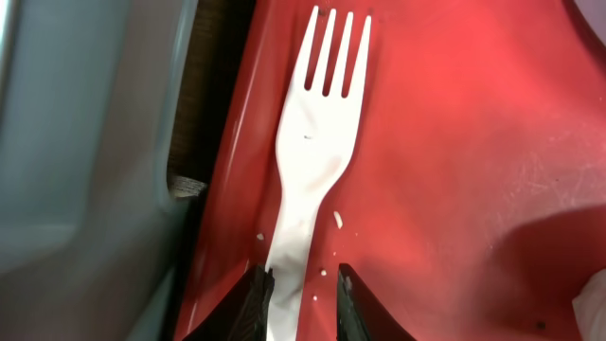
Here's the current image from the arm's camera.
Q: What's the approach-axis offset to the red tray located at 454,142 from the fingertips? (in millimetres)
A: 27 millimetres
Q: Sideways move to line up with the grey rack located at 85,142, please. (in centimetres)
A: left: 4.1 centimetres
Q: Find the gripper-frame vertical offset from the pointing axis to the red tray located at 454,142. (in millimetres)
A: up: 36 millimetres
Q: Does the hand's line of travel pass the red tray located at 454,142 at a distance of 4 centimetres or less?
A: no
